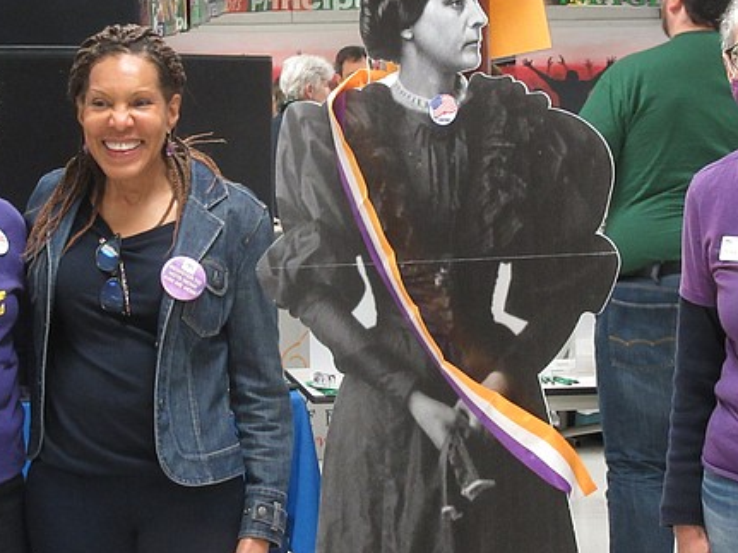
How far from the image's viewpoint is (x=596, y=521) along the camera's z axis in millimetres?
5403

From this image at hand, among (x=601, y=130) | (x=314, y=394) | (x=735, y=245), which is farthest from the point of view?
(x=314, y=394)

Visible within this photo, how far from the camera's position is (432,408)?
2.49 m

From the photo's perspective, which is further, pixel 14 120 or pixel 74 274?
pixel 14 120

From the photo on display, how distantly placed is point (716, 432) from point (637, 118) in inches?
42.1

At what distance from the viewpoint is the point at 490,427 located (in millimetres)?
2491

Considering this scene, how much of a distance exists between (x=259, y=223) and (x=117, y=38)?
38 centimetres

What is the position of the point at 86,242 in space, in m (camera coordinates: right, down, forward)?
(-0.45, -0.05, 2.31)

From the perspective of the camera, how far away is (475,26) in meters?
2.44

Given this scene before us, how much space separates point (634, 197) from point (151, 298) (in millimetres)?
1295

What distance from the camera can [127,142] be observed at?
2.29m

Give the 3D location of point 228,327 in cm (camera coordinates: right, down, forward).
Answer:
(-23, 8, 237)

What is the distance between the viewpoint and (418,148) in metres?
2.44

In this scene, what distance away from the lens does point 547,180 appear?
8.05ft

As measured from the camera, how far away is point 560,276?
2463 mm

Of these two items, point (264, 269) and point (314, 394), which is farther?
point (314, 394)

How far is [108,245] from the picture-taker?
229 centimetres

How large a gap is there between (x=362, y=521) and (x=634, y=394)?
91 centimetres

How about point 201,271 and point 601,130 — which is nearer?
point 201,271

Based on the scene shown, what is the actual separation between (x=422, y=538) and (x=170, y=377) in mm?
562

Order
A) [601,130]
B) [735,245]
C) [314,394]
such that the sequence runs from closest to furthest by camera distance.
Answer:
[735,245]
[601,130]
[314,394]

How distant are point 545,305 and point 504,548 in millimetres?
427

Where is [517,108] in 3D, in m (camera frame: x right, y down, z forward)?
(0.25, -0.28, 2.44)
